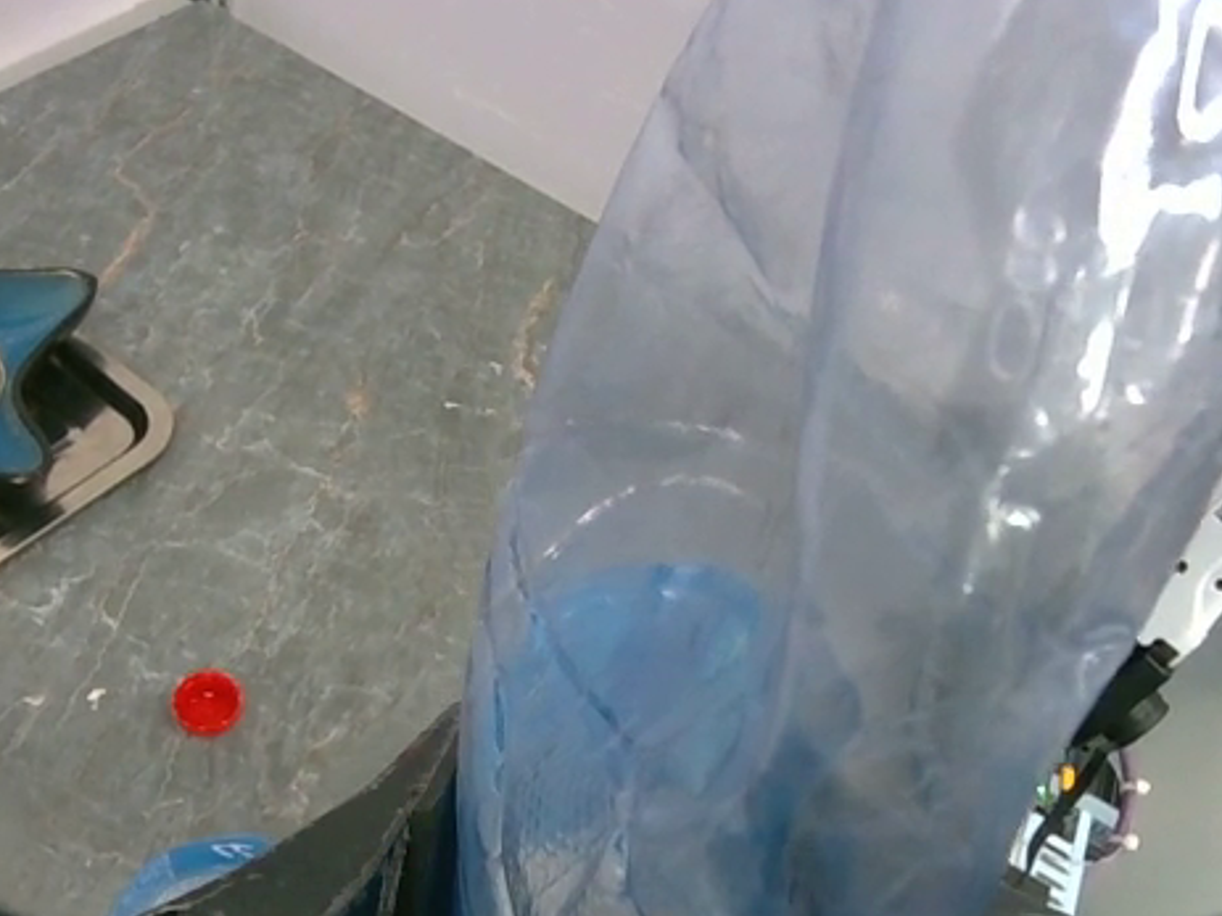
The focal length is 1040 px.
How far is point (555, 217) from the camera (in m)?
0.768
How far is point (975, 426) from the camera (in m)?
0.064
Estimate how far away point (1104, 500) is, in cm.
6.4
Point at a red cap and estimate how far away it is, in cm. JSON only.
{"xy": [207, 700], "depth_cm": 48.8}
